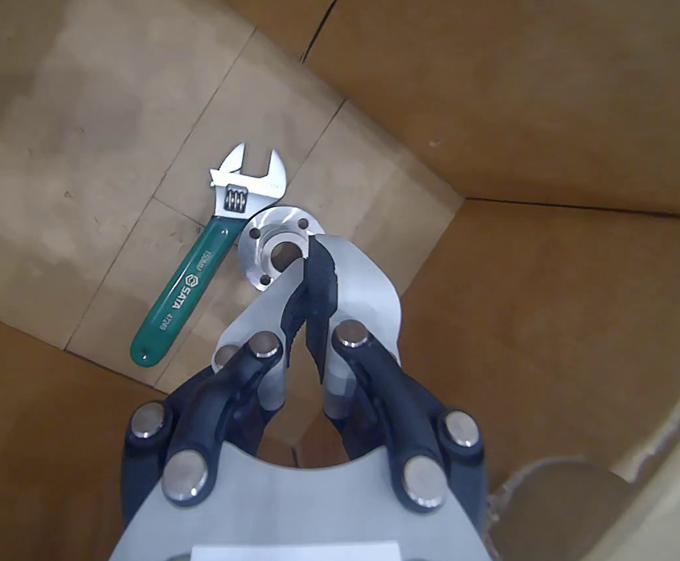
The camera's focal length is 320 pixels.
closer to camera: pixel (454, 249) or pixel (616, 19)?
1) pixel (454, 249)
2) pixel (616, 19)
2

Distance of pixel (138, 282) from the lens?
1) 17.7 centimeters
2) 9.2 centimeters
1

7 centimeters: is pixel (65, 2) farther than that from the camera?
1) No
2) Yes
2

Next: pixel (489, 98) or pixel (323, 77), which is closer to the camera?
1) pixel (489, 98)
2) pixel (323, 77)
1

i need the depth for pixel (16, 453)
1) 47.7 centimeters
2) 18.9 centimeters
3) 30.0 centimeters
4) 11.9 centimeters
4

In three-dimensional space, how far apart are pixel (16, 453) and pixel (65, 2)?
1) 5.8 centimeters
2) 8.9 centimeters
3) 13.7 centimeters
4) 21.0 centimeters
4

